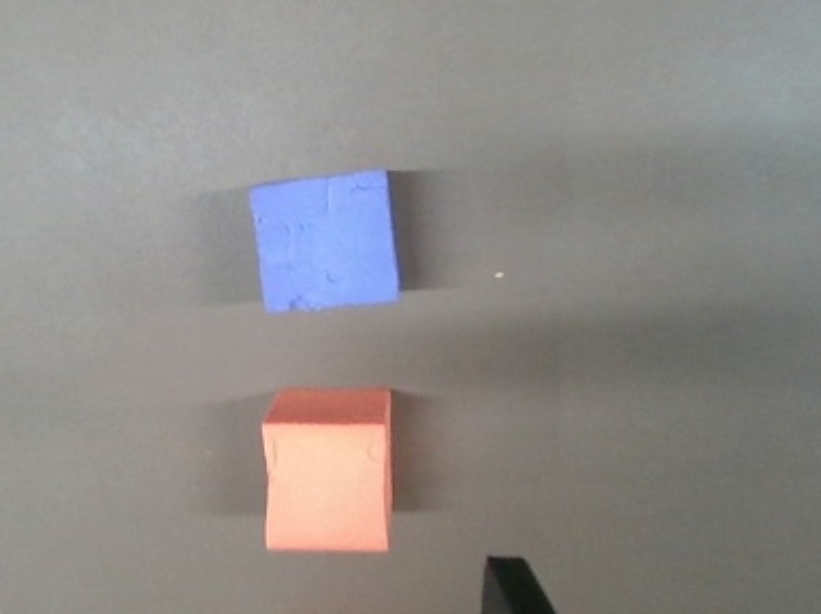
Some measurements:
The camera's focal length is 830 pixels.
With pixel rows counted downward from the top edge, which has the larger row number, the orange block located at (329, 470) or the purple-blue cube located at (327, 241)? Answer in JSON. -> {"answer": "the orange block"}
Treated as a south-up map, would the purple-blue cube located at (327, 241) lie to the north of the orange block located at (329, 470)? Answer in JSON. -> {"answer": "no"}
